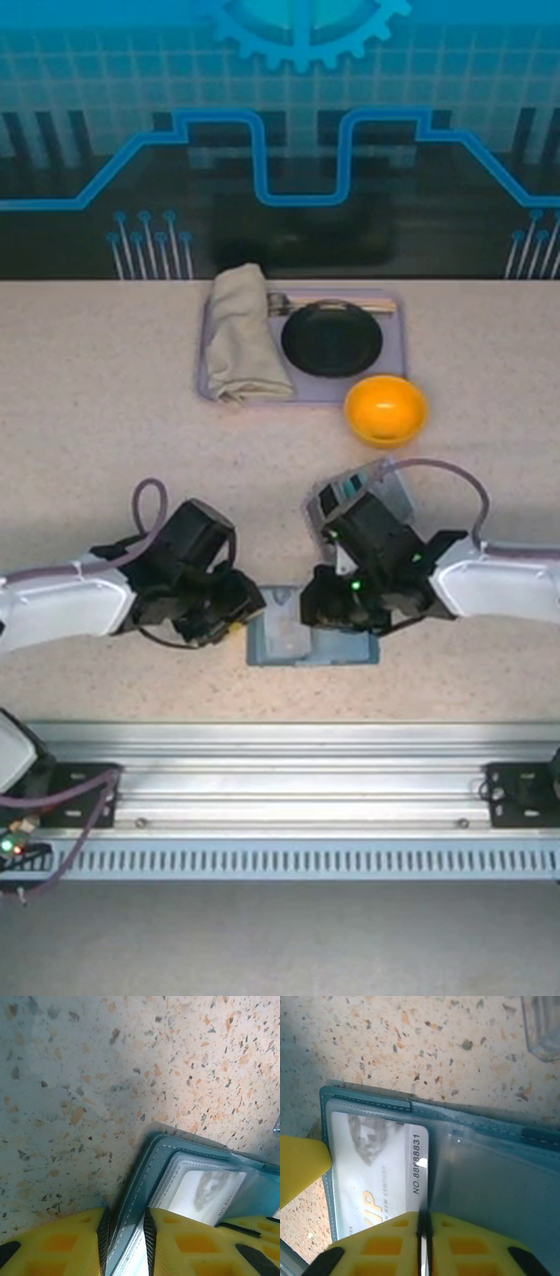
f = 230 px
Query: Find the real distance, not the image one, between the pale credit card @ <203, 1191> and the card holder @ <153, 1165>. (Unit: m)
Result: about 0.038 metres
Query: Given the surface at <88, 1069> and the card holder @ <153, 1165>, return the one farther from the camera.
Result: the card holder @ <153, 1165>
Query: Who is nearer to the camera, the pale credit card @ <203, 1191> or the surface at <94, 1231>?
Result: the surface at <94, 1231>
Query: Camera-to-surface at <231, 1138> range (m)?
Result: about 0.122 metres
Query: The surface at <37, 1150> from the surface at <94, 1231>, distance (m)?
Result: about 0.030 metres
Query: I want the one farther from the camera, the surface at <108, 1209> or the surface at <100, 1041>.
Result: the surface at <108, 1209>
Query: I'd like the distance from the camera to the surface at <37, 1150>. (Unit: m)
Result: about 0.063 metres
